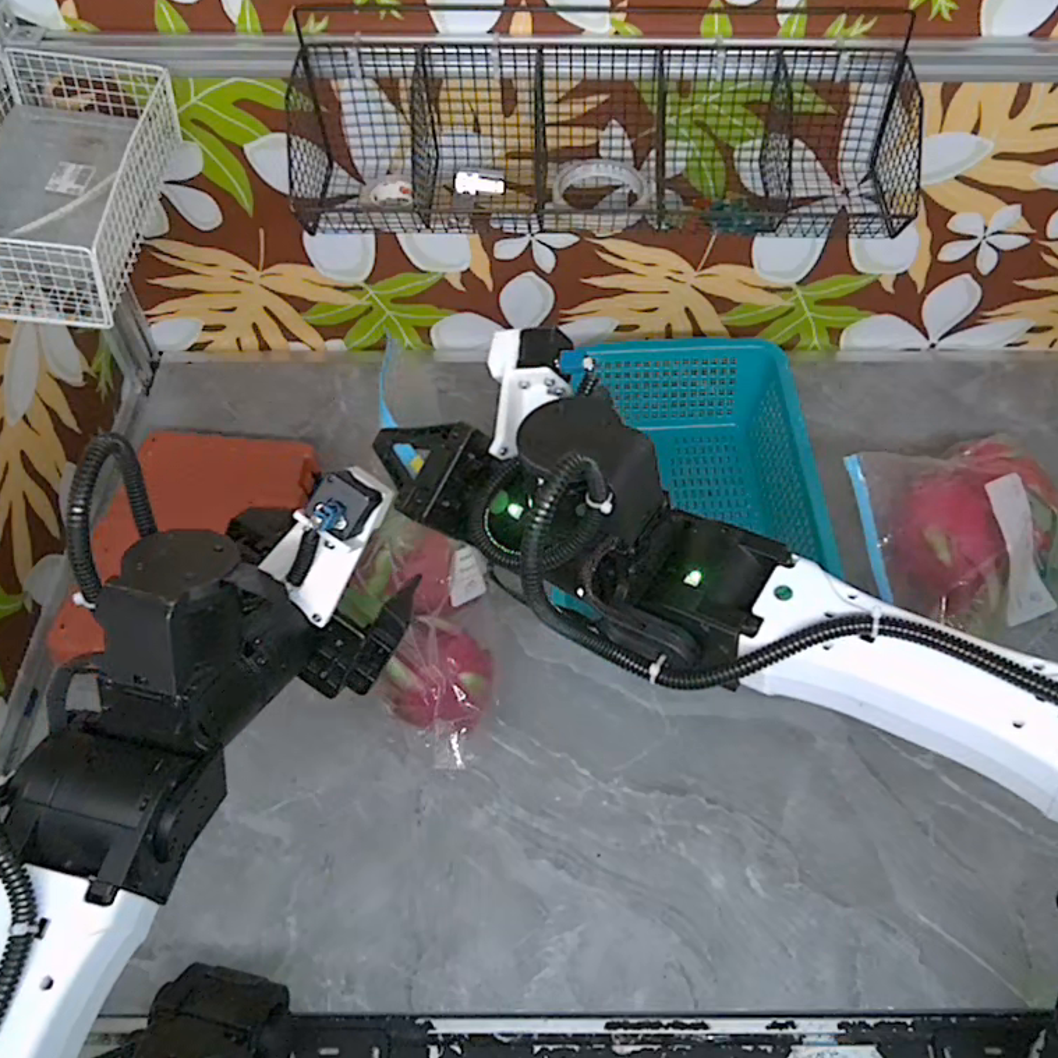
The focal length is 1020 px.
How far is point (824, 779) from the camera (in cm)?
90.9
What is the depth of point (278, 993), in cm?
69.4
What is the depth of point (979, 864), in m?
0.864
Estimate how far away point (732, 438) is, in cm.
114.7
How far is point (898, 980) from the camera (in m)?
0.809
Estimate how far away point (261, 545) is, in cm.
61.9
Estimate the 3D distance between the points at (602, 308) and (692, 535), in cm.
68.3
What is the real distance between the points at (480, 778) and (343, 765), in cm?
12.5
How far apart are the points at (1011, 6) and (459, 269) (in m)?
0.613
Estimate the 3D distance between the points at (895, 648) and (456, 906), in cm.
50.7
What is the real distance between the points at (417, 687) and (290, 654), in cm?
21.0
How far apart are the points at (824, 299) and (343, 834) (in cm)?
77.8
